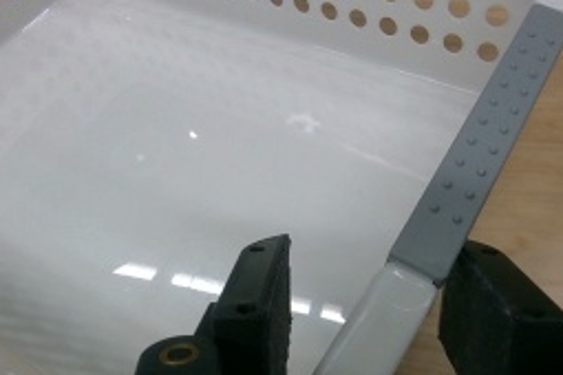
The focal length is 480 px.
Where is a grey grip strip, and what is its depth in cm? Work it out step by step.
Pixel: (436, 232)
Endpoints: (461, 128), (509, 152)
Apparent span = √((509 - 461)² + (152 - 128)²) = 54 px
Actual span ≈ 1.0 cm
Distance from the camera = focal length · actual span / apparent span = 480 · 1.0 / 54 = 8.9 cm
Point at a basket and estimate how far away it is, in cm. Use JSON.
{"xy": [104, 133], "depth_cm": 21.8}
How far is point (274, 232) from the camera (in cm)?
18.3
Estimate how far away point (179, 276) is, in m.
0.18
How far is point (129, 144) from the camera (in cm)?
21.4
